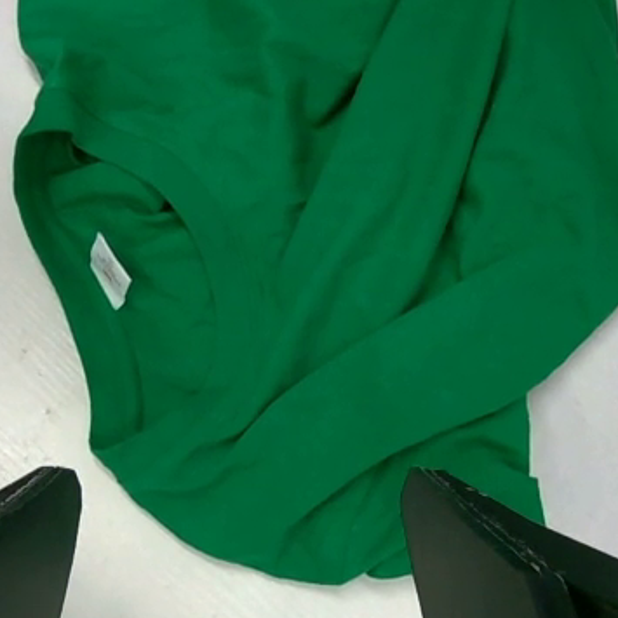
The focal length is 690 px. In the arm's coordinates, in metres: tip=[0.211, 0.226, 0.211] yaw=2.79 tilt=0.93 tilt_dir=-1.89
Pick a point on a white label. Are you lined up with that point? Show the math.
White label: at (107, 267)
Spot straight below the gripper: (258, 458)
Error right in the picture ≈ -0.079 m
Error up in the picture ≈ 0.098 m
Picture right, in the arm's axes = (cos(yaw), sin(yaw)) = (cos(2.79), sin(2.79)) = (-0.939, 0.344)
Picture up, in the arm's axes = (-sin(yaw), cos(yaw)) = (-0.344, -0.939)
Move = error right × picture right + error up × picture up = -0.079 × (-0.939, 0.344) + 0.098 × (-0.344, -0.939) = (0.040, -0.119) m
Goal = tip + move = (0.211, 0.226) + (0.040, -0.119) = (0.251, 0.107) m
Length of the move = √(0.040² + (-0.119)²) = 0.126 m
Lined up (within 0.02 m)? 0.126 ≥ 0.02, so no
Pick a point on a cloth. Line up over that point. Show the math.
Cloth: at (335, 206)
Spot straight below the gripper: (258, 458)
Error right in the picture ≈ 0.039 m
Error up in the picture ≈ 0.124 m
Picture right, in the arm's axes = (cos(yaw), sin(yaw)) = (cos(2.79), sin(2.79)) = (-0.939, 0.344)
Picture up, in the arm's axes = (-sin(yaw), cos(yaw)) = (-0.344, -0.939)
Move = error right × picture right + error up × picture up = 0.039 × (-0.939, 0.344) + 0.124 × (-0.344, -0.939) = (-0.079, -0.103) m
Goal = tip + move = (0.211, 0.226) + (-0.079, -0.103) = (0.132, 0.123) m
Length of the move = √((-0.079)² + (-0.103)²) = 0.130 m
Lined up to begin with (within 0.02 m)? 0.130 ≥ 0.02, so no
